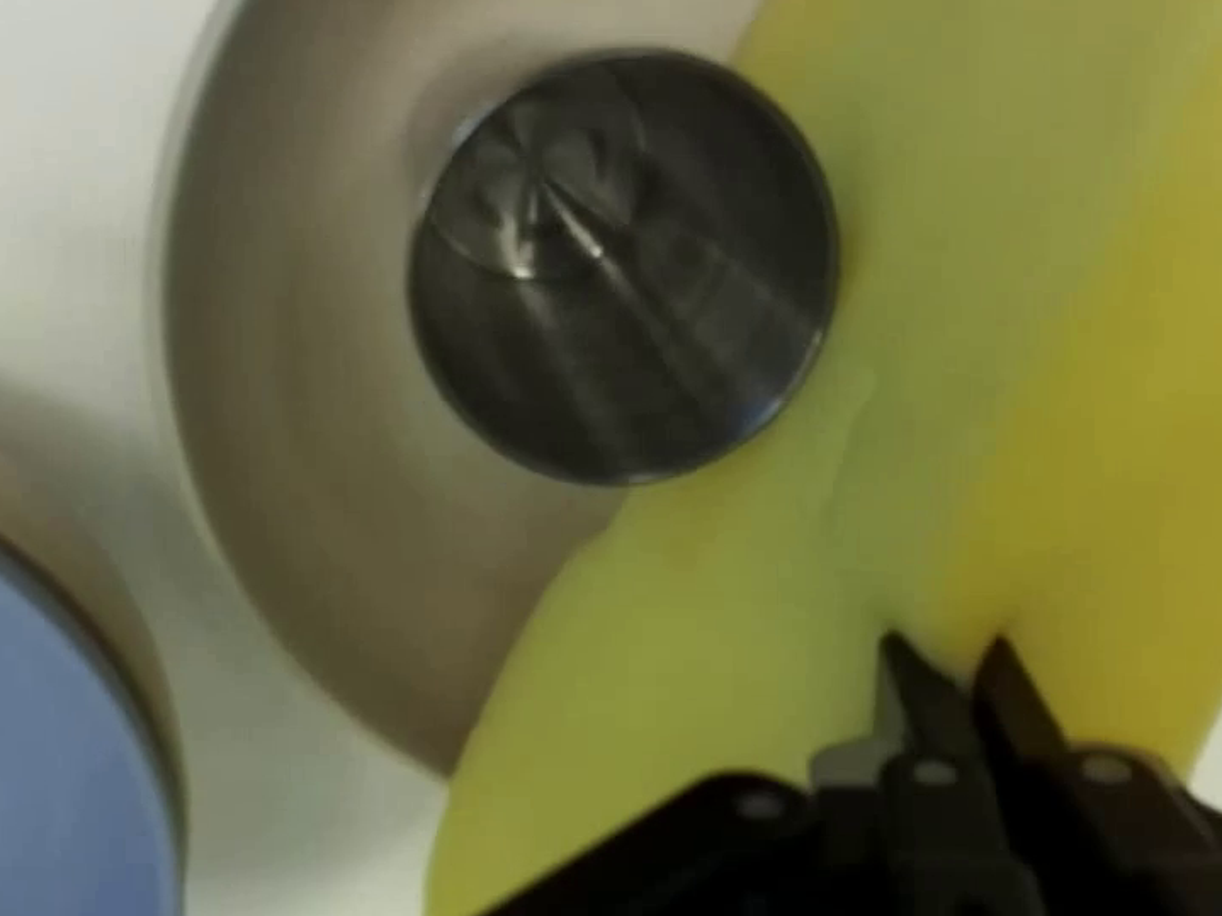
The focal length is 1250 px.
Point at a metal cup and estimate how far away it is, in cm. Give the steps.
Location: (622, 257)
Edge pixels: (450, 401), (801, 136)
Span in pixels = sqrt((801 - 450)^2 + (401 - 136)^2) = 440 px
Actual span: about 6.1 cm
Distance = focal length * actual span / span in pixels = 1250 * 6.1 / 440 = 17.3 cm
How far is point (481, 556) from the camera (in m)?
0.262
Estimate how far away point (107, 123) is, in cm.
22.3
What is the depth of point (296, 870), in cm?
31.0
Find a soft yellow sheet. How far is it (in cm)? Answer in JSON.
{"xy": [1195, 172], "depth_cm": 14.8}
